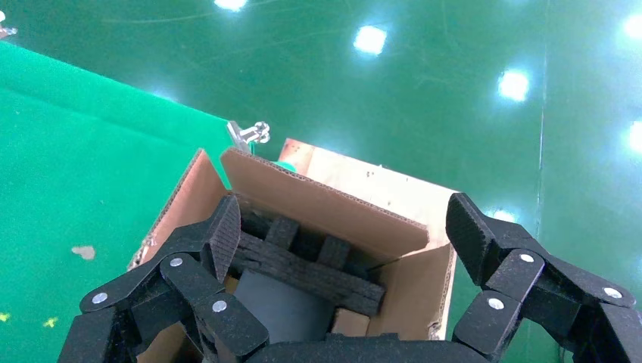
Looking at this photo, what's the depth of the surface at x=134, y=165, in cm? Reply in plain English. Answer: From the lens, the surface at x=134, y=165 is about 52.1 cm away.
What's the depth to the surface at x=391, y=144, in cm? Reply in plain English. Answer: The depth of the surface at x=391, y=144 is 57.0 cm.
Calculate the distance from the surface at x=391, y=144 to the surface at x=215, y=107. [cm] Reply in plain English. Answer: The surface at x=391, y=144 and the surface at x=215, y=107 sit about 30.9 cm from each other.
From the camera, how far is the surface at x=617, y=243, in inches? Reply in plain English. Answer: The camera is separated from the surface at x=617, y=243 by 21.9 in.
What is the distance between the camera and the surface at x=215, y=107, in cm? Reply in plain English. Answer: The distance between the lens and the surface at x=215, y=107 is 56.2 cm.
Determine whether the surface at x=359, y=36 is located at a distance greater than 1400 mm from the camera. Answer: no
